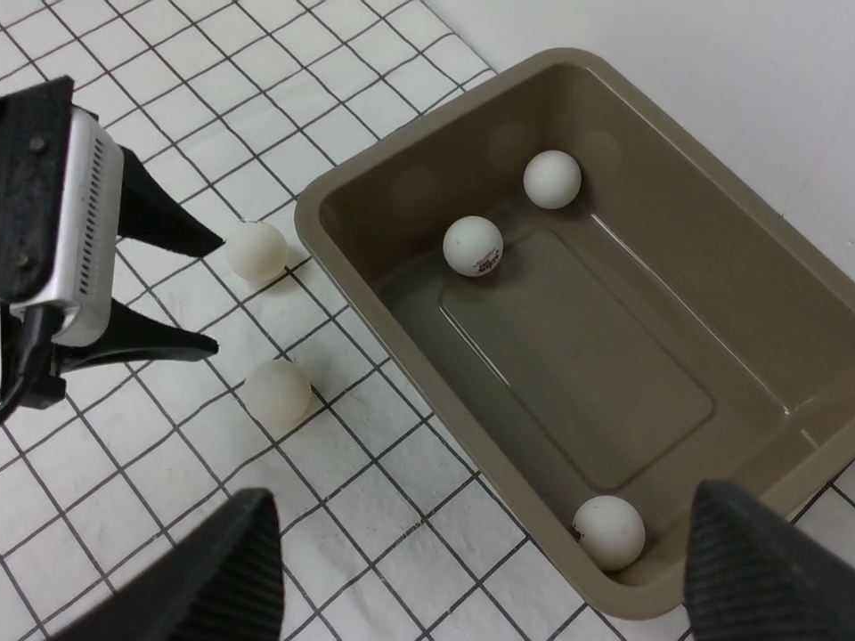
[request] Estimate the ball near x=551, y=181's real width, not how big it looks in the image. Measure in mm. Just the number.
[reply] 40
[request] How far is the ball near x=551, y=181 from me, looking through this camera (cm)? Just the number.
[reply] 55.4
